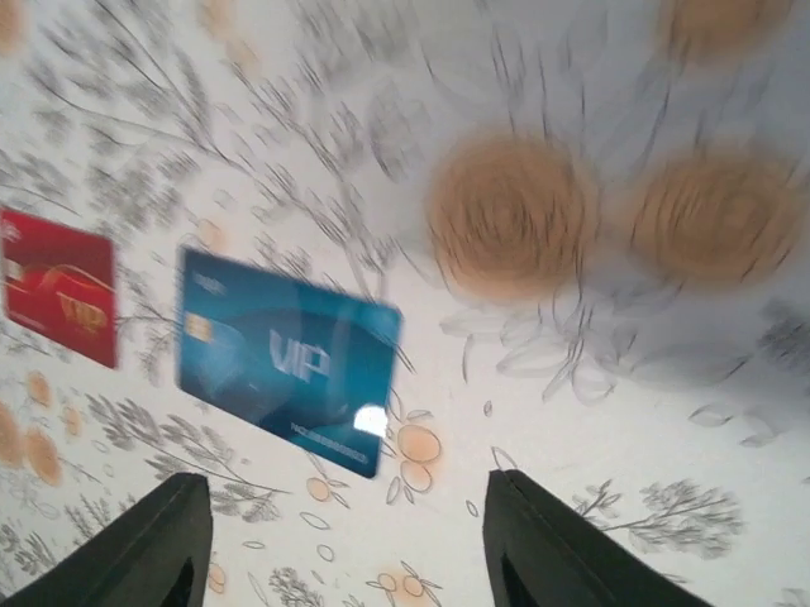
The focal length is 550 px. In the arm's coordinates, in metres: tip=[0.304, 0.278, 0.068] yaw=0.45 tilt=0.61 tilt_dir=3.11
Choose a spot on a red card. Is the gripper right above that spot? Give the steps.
Red card: pixel (58, 272)
Going straight down, the gripper lands at: (467, 406)
Offset right in the image ≈ -0.179 m
Offset up in the image ≈ 0.028 m
Image right, in the arm's axes = (cos(yaw), sin(yaw)) = (cos(0.45), sin(0.45)) = (0.900, 0.435)
Image up, in the arm's axes = (-sin(yaw), cos(yaw)) = (-0.435, 0.900)
Move = offset right × image right + offset up × image up = -0.179 × (0.900, 0.435) + 0.028 × (-0.435, 0.900) = (-0.173, -0.053) m
Goal = tip + move = (0.304, 0.278) + (-0.173, -0.053) = (0.131, 0.225) m
Distance to move = √((-0.173)² + (-0.053)²) = 0.181 m
Lined up (within 0.02 m)? 0.181 ≥ 0.02, so no
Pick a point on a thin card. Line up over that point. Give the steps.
Thin card: pixel (286, 359)
Going straight down, the gripper lands at: (467, 406)
Offset right in the image ≈ -0.059 m
Offset up in the image ≈ 0.005 m
Image right, in the arm's axes = (cos(yaw), sin(yaw)) = (cos(0.45), sin(0.45)) = (0.900, 0.435)
Image up, in the arm's axes = (-sin(yaw), cos(yaw)) = (-0.435, 0.900)
Move = offset right × image right + offset up × image up = -0.059 × (0.900, 0.435) + 0.005 × (-0.435, 0.900) = (-0.055, -0.021) m
Goal = tip + move = (0.304, 0.278) + (-0.055, -0.021) = (0.249, 0.257) m
Distance to move = √((-0.055)² + (-0.021)²) = 0.059 m
Lined up to begin with (within 0.02 m)? 0.059 ≥ 0.02, so no
